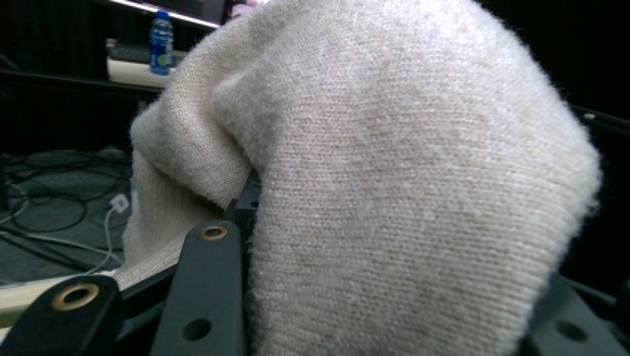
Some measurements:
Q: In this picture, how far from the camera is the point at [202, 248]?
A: Somewhere near 0.07 meters.
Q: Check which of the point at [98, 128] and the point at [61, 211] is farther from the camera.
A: The point at [98, 128], by depth.
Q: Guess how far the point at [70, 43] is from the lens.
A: I'd say 1.63 meters.
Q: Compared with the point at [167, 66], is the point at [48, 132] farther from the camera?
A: yes
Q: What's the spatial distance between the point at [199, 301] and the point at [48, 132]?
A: 2.17 meters
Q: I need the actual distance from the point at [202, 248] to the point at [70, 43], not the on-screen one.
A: 2.11 meters or so.
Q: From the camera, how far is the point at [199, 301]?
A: The point at [199, 301] sits about 0.06 meters away.
